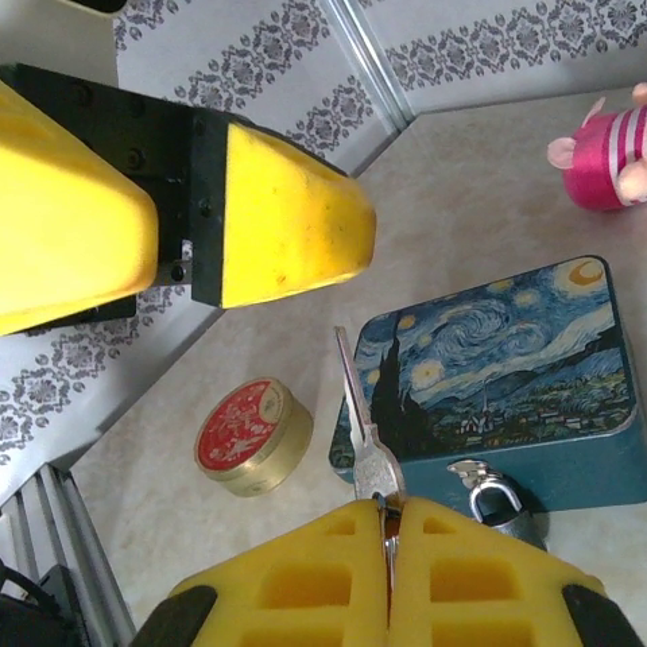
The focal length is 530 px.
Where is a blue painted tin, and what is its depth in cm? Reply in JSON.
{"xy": [507, 374], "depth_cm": 29.3}
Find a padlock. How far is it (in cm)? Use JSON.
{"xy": [512, 519], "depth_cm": 28.4}
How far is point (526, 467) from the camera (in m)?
0.273
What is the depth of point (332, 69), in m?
0.806
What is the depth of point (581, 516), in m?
0.295
